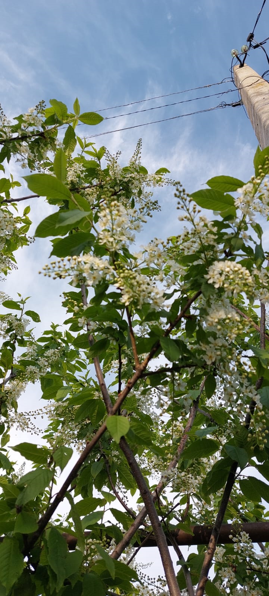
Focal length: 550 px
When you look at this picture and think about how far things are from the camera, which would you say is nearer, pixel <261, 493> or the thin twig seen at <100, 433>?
the thin twig seen at <100, 433>
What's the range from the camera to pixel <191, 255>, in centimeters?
109.6 cm
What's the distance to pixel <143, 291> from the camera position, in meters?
1.031 m
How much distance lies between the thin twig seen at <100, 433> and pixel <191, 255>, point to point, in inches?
15.4 in
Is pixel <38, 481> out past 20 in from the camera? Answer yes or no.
yes
